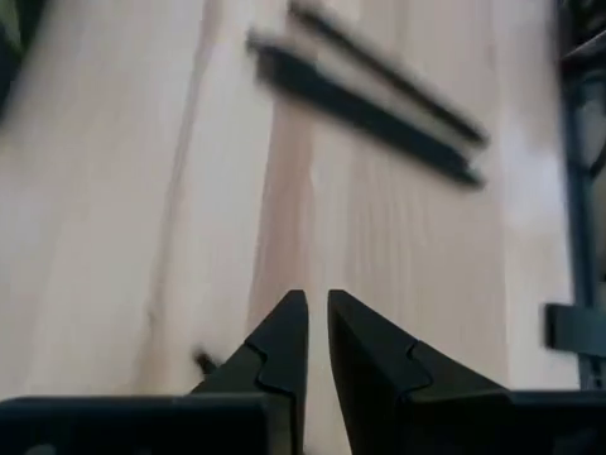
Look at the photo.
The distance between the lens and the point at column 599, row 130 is 28 cm.
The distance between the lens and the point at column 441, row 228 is 23 cm.
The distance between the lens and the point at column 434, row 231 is 23 cm.
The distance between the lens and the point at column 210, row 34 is 23 cm.
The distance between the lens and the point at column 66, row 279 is 18 cm.
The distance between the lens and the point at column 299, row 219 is 22 cm.
